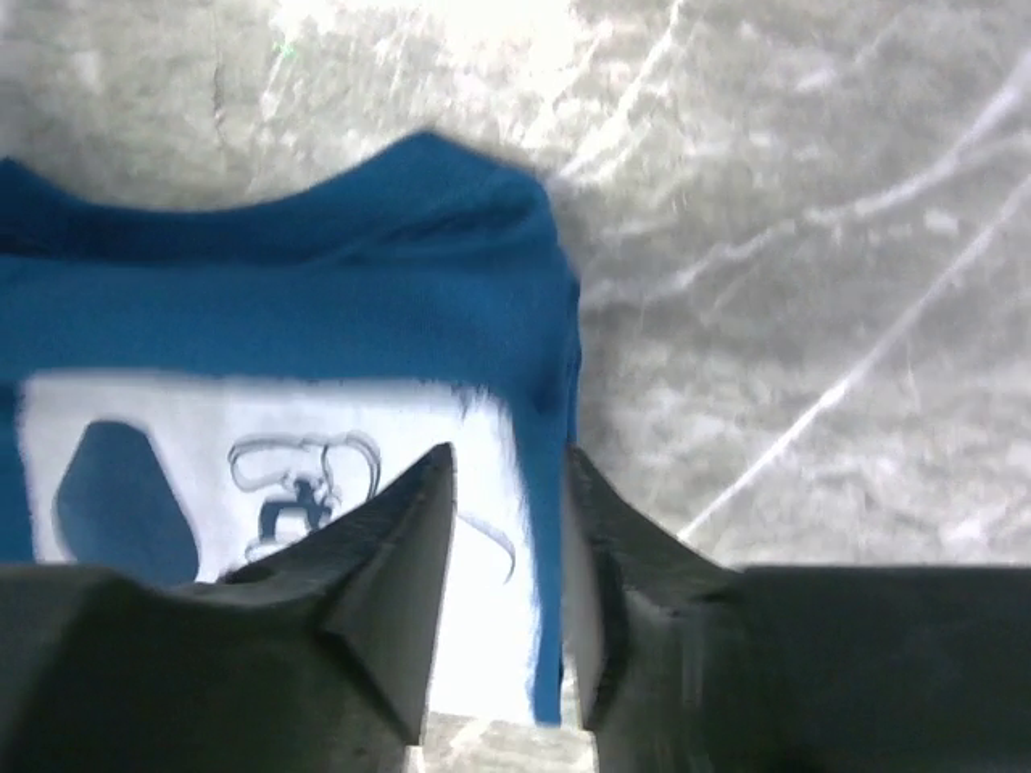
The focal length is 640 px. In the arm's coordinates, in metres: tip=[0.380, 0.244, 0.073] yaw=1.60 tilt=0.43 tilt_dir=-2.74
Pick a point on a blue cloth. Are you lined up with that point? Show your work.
Blue cloth: pixel (416, 266)
Spot straight below the gripper: (530, 396)
Error right in the picture ≈ -0.035 m
Error up in the picture ≈ 0.032 m
Picture right, in the arm's axes = (cos(yaw), sin(yaw)) = (cos(1.60), sin(1.60)) = (-0.029, 1.000)
Picture up, in the arm's axes = (-sin(yaw), cos(yaw)) = (-1.000, -0.029)
Move = error right × picture right + error up × picture up = -0.035 × (-0.029, 1.000) + 0.032 × (-1.000, -0.029) = (-0.031, -0.036) m
New position = tip + move = (0.380, 0.244) + (-0.031, -0.036) = (0.349, 0.208) m
Length of the move = √((-0.031)² + (-0.036)²) = 0.048 m
Lined up (within 0.02 m)? 0.048 ≥ 0.02, so no
